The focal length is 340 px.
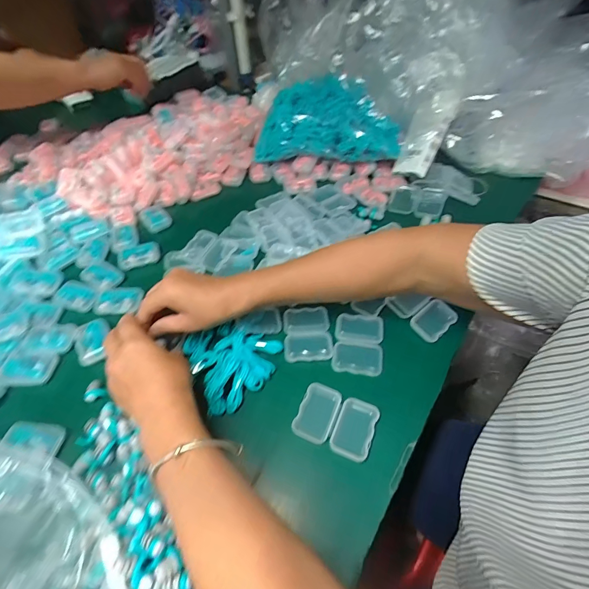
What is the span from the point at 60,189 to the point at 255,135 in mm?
370

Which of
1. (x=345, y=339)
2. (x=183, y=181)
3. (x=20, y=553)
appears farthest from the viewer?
(x=183, y=181)

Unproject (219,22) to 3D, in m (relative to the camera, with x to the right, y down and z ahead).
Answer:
(-0.193, -0.701, 0.881)

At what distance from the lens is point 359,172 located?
64.5 centimetres

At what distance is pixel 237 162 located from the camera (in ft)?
2.105

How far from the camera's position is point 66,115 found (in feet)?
2.892

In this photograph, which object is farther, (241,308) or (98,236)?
(98,236)

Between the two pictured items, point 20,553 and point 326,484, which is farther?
point 326,484

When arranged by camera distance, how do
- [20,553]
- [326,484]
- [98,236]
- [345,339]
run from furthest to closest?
[98,236], [345,339], [326,484], [20,553]

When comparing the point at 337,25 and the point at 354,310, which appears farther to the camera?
the point at 337,25

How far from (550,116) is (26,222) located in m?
0.819

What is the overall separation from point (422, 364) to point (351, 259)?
14.9 centimetres

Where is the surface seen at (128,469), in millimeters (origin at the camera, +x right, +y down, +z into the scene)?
(-146, 154, 301)

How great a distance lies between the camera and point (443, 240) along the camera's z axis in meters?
0.328

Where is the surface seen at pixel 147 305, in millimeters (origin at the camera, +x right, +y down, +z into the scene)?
(-156, 12, 363)

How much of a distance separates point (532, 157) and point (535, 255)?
0.436m

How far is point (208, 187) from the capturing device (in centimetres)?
61.9

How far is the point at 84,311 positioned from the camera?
445mm

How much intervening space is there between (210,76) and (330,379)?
1001 millimetres

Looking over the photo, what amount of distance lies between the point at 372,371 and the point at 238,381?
14.6cm

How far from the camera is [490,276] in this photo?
278mm

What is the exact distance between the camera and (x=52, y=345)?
1.335 ft

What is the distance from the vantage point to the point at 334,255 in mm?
353
